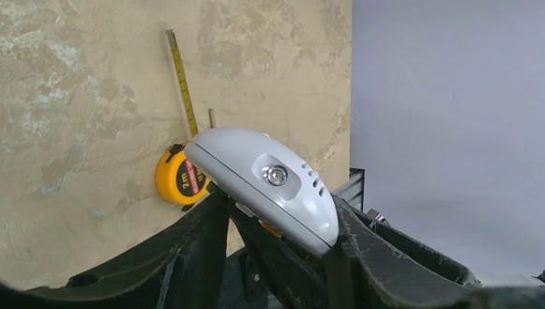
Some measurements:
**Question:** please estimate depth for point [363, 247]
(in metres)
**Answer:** Maybe 0.11 metres.

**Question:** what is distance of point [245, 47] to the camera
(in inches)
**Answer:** Roughly 19 inches from the viewpoint.

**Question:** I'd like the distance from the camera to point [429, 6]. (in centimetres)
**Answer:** It's roughly 69 centimetres from the lens.

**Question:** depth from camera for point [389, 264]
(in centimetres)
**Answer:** Around 9 centimetres.

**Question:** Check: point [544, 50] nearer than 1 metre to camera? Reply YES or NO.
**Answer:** YES

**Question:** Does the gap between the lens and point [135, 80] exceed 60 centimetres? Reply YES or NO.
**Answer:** NO

